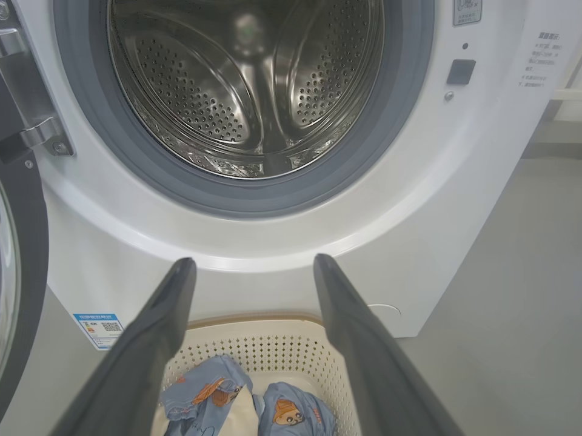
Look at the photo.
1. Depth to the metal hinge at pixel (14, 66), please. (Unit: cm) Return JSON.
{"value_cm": 21.2}
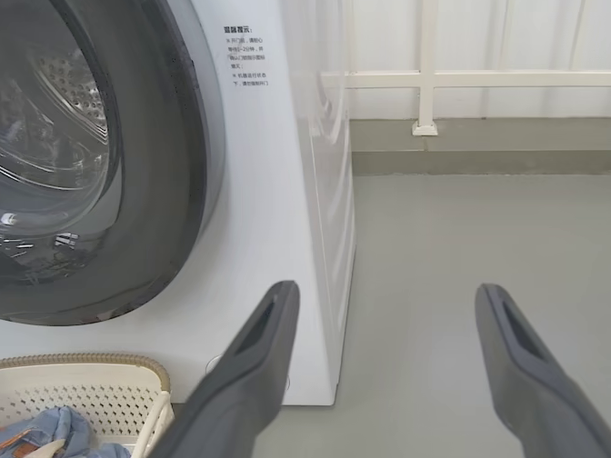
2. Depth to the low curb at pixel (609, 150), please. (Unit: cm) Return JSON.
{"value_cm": 108.8}
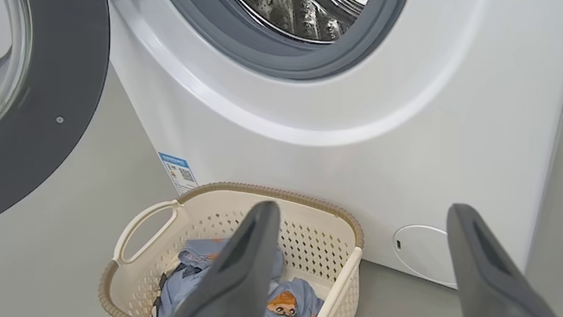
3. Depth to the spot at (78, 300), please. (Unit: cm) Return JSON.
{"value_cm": 71.0}
